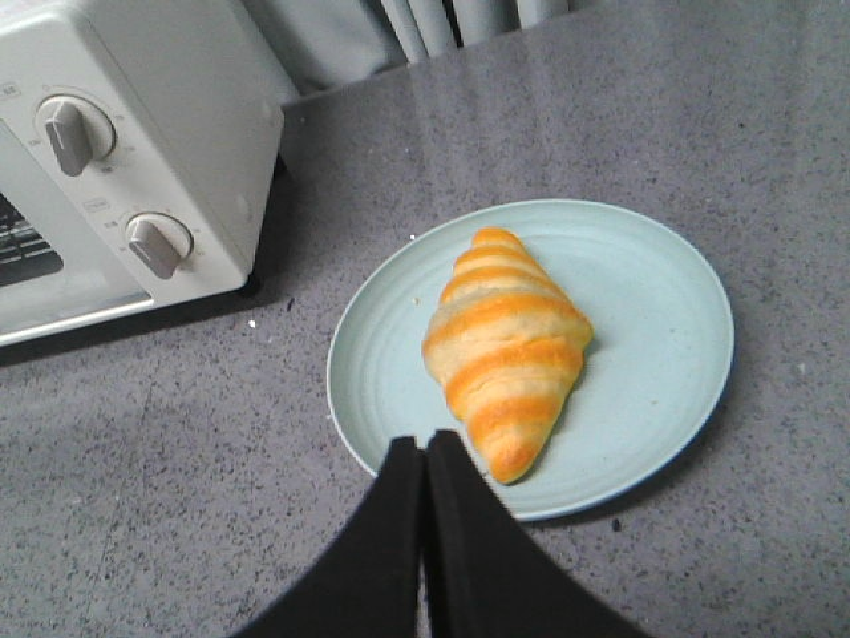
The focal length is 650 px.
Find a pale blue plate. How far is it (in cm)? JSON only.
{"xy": [654, 299], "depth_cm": 34.5}
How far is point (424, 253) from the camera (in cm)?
39.9
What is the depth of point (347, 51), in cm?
62.8
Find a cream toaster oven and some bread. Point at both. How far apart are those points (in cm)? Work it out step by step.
Cream toaster oven: pixel (142, 118), depth ≈ 32.7 cm
Bread: pixel (506, 342), depth ≈ 30.3 cm
Difference across the image ≈ 20.9 cm
Depth difference = 32.7 − 30.3 = 2.4 cm
Straight-line distance = √(difference across the image² + depth difference²) = √(20.9² + 2.4²) = 21.0 cm
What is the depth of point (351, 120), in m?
0.592
